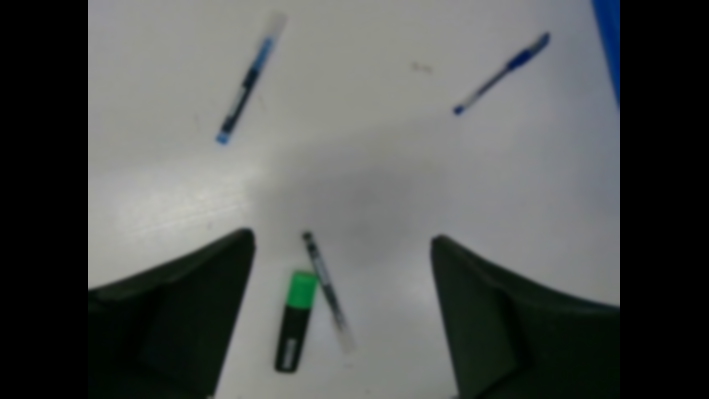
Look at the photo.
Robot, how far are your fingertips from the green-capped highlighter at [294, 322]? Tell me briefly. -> Something like 8.5 inches.
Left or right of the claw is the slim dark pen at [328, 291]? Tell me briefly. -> Should be left.
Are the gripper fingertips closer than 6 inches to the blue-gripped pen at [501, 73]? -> no
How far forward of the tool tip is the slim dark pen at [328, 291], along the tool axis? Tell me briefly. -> 2.5 inches more.
